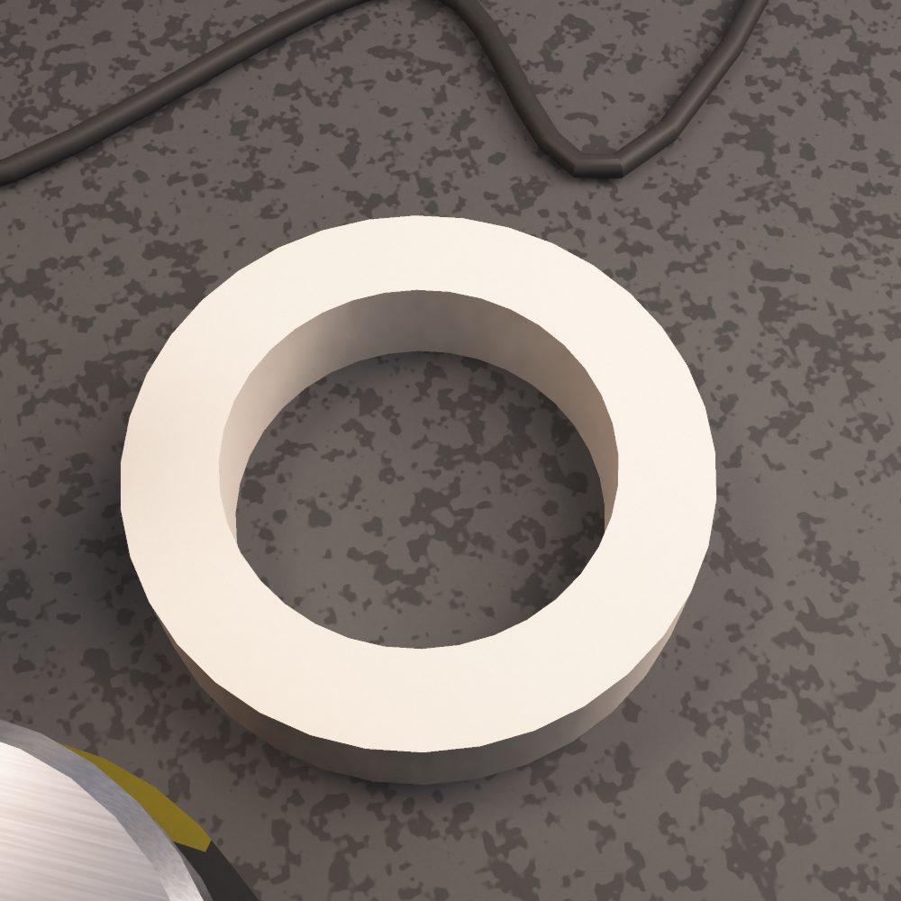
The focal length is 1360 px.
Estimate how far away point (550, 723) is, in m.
0.23
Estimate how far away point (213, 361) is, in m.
0.27
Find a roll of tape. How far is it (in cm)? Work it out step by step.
Location: (373, 313)
Opposite edges: (146, 375), (679, 615)
Apparent size = √((679 - 146)² + (615 - 375)²) = 585 px
Physical size ≈ 11.2 cm
Distance from the camera = focal length · physical size / apparent size = 1360 · 11.2 / 585 = 26.0 cm
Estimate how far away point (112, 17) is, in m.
0.34
